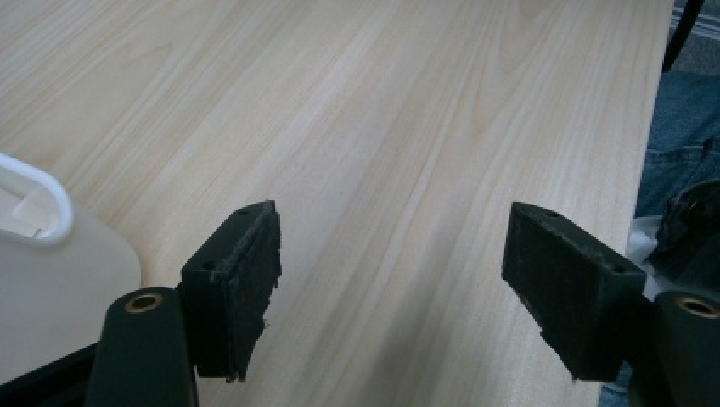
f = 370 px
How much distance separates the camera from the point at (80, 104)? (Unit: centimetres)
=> 18 centimetres
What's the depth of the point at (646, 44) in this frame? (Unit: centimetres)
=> 19 centimetres
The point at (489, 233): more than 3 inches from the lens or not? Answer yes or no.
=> yes
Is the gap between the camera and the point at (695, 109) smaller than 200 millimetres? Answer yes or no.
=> no
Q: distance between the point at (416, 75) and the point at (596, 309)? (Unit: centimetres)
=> 14 centimetres
